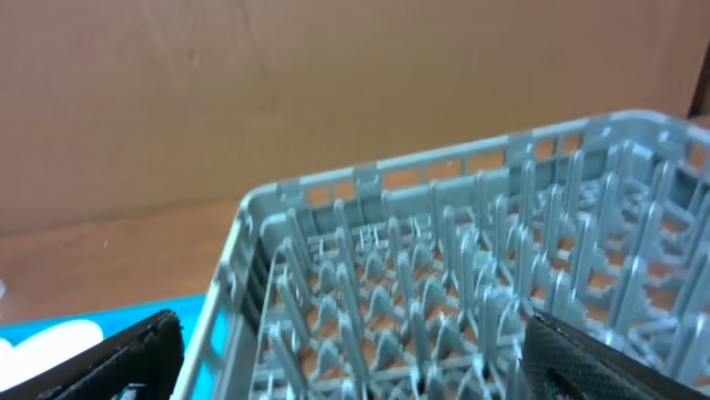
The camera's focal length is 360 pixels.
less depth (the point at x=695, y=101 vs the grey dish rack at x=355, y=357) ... The grey dish rack at x=355, y=357.
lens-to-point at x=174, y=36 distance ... 537 mm.
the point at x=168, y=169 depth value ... 651 mm.
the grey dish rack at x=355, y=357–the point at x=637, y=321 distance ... 234 mm.
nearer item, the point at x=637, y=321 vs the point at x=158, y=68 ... The point at x=637, y=321.
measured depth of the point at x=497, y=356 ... 292 mm.
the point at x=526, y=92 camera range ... 565 mm.
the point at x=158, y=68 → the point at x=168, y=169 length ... 179 mm.
